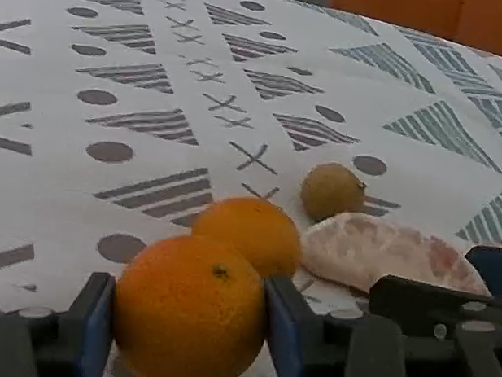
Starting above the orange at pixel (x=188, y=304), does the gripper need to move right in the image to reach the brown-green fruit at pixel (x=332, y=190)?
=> yes
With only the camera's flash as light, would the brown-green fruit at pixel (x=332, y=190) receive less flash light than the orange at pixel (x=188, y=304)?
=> yes
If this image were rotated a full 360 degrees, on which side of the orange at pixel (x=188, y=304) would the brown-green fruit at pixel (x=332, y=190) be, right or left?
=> right
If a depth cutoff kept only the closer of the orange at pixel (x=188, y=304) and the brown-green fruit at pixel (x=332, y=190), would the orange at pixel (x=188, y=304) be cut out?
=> no
